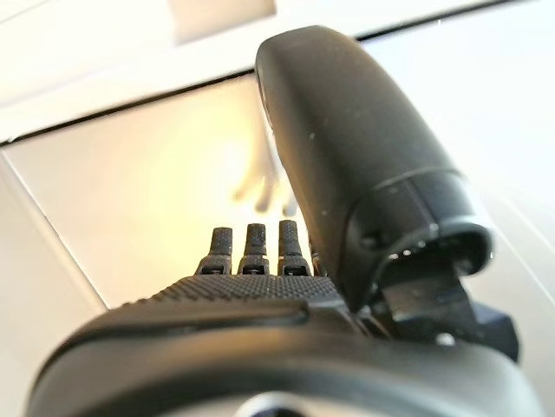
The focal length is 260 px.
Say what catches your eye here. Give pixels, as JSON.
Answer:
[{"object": "beige panel", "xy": [146, 200]}]

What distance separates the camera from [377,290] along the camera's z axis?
0.053m

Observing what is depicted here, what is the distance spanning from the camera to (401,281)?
53 millimetres
